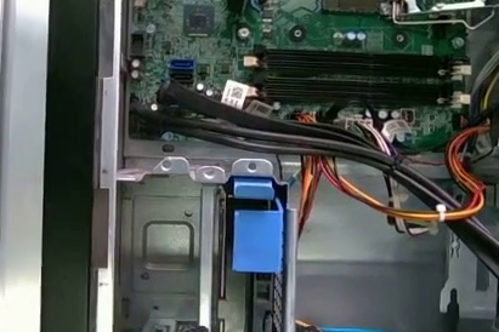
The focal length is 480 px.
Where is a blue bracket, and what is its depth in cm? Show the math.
Position in the image: (259, 229)
Endpoints: (258, 271), (259, 178)
Size in the image = √((259 − 258)² + (271 − 178)²) = 93 px
Actual size ≈ 3.9 cm
Distance from the camera = focal length × actual size ÷ size in the image = 480 × 3.9 ÷ 93 = 20.1 cm
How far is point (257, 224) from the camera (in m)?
0.203
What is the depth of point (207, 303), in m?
0.206
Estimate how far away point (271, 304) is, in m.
0.208
